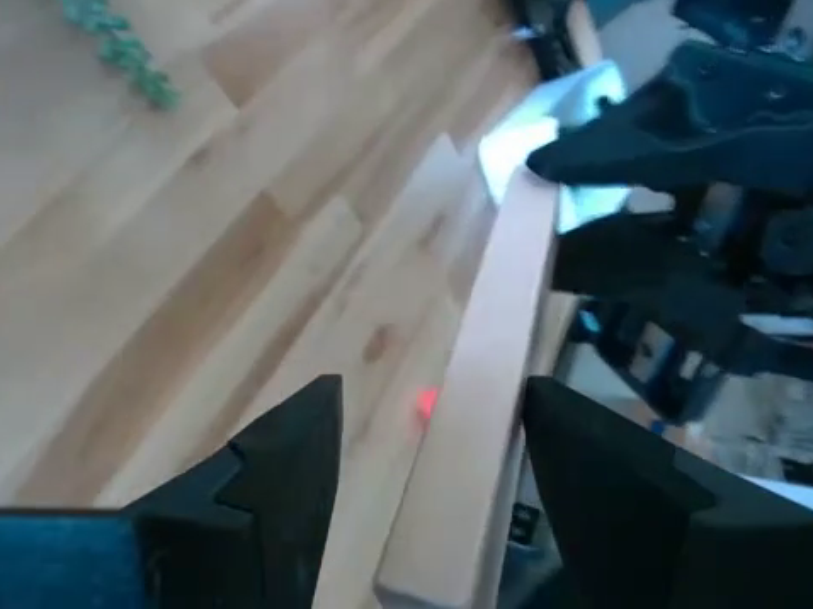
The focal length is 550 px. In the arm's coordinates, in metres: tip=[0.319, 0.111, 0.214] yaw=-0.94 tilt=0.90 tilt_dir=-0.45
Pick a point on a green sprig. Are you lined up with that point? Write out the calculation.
Green sprig: pixel (123, 53)
Where the gripper would land if lowered straight down: (443, 403)
Error right in the picture ~ 0.022 m (measured in the arm's xy plane; from this camera angle, the point appears left of the landing spot)
Error up in the picture ~ 0.156 m
Picture right, in the arm's axes = (cos(yaw), sin(yaw)) = (cos(-0.94), sin(-0.94)) = (0.590, -0.808)
Picture up, in the arm's axes = (-sin(yaw), cos(yaw)) = (0.808, 0.590)
Move = error right * picture right + error up * picture up = 0.022 * (0.590, -0.808) + 0.156 * (0.808, 0.590) = (0.139, 0.074) m
New position = tip + move = (0.319, 0.111) + (0.139, 0.074) = (0.458, 0.185) m
Length of the move = sqrt(0.139**2 + 0.074**2) = 0.157 m
Lined up (within 0.02 m)? 0.157 >= 0.02, so no
